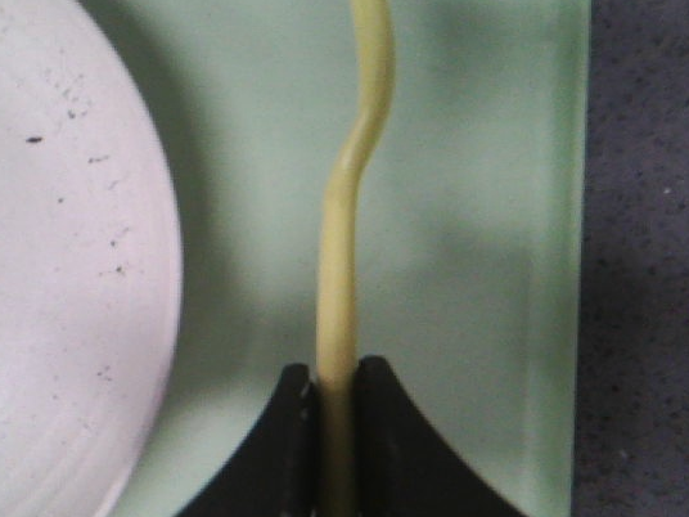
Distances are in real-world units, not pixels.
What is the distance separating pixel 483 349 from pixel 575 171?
54mm

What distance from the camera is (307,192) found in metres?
0.174

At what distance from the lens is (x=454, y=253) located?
0.577ft

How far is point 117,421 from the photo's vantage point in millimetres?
155

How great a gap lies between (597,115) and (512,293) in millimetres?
57

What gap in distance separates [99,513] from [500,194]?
128 mm

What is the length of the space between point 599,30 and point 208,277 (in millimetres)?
131

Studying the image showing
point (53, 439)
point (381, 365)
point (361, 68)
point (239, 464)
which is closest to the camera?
point (239, 464)

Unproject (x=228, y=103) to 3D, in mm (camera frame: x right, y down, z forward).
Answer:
(-32, -43, 173)

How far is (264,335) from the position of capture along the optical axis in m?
0.173

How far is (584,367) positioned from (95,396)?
0.432 ft

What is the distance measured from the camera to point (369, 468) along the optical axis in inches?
3.40

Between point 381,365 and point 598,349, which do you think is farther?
point 598,349

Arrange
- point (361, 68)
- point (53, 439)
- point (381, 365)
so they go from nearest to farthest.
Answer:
1. point (381, 365)
2. point (361, 68)
3. point (53, 439)

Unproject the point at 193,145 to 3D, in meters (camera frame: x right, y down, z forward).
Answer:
(-0.042, -0.031, 0.173)

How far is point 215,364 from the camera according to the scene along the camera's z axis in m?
0.172

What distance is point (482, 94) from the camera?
6.98 inches

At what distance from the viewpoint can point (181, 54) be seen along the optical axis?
0.173 meters

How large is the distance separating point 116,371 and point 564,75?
0.470 feet

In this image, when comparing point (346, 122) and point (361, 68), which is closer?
point (361, 68)

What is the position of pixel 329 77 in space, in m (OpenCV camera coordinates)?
(-0.004, -0.050, 0.175)

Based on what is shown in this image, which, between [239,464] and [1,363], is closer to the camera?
[239,464]

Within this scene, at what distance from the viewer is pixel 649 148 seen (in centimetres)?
18.2
